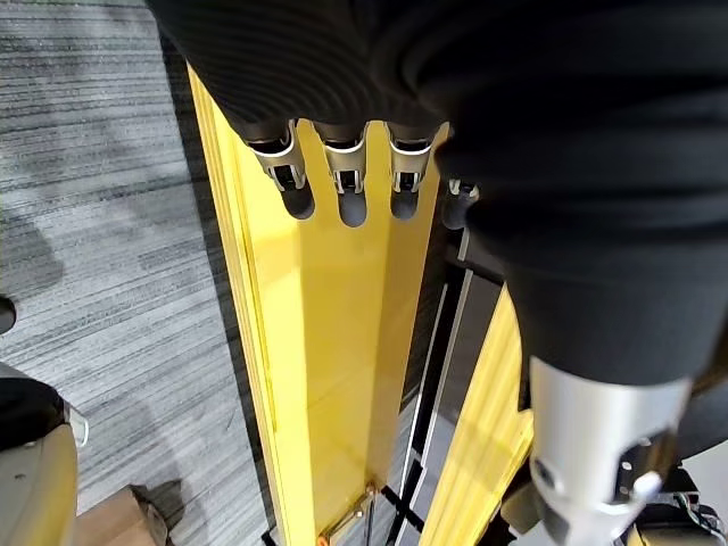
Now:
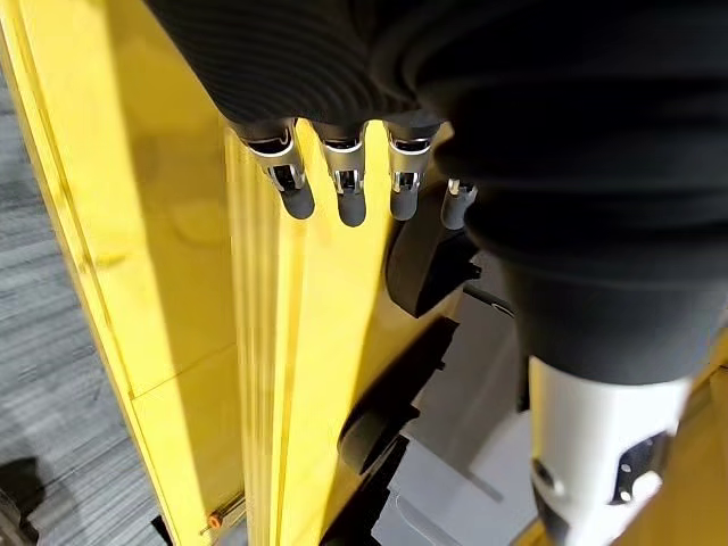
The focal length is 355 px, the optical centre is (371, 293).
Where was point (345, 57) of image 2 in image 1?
on the gripper
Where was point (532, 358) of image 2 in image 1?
on the gripper
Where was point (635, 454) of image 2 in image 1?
on the gripper
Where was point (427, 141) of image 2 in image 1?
on the gripper
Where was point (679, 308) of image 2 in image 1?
on the gripper
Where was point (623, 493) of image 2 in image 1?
on the gripper
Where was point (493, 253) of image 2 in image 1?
on the gripper
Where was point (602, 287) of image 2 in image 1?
on the gripper
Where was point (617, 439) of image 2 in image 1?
on the gripper
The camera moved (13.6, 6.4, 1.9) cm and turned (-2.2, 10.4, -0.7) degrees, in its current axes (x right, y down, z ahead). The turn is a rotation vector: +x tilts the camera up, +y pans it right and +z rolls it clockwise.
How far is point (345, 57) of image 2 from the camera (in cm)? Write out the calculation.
Same point in image 1: it moves with the camera, so can't triangulate
Depth by eye ≈ 6.7 cm
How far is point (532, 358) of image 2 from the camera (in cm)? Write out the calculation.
Same point in image 1: it moves with the camera, so can't triangulate
Depth by eye ≈ 7.1 cm
